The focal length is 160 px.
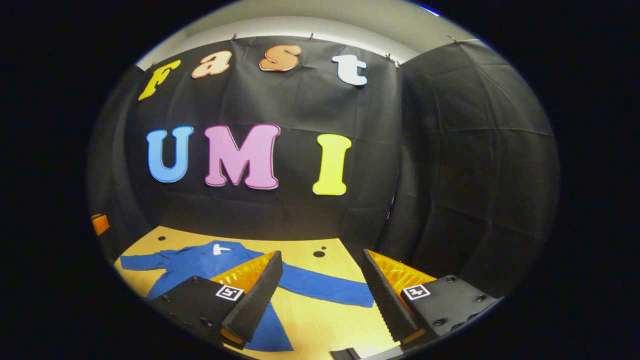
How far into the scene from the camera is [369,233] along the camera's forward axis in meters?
0.901

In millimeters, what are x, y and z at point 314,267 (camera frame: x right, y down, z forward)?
(-26, 383, 565)

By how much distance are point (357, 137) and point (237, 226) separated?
2.654 ft

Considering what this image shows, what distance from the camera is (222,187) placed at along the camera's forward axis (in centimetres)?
66.5

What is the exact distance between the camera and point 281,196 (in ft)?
2.421

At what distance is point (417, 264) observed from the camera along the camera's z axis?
0.655 m

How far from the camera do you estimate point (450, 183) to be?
1.926ft

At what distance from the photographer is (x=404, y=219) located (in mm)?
797

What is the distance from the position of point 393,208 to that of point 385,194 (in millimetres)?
108

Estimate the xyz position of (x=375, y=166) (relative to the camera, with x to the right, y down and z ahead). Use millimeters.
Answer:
(295, -109, 830)

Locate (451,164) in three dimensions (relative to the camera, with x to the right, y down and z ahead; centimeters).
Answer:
(63.7, -10.7, 58.3)

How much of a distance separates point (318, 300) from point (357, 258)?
0.621m

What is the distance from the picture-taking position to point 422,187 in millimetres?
730

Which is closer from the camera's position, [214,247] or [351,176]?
[214,247]

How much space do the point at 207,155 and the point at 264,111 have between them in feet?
1.196

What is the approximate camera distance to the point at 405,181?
0.823 m

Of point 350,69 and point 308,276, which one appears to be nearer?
point 308,276

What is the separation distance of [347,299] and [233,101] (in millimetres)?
1021

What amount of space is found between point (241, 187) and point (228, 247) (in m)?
0.331

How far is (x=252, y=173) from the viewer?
67.7cm

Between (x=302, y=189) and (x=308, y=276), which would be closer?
(x=308, y=276)
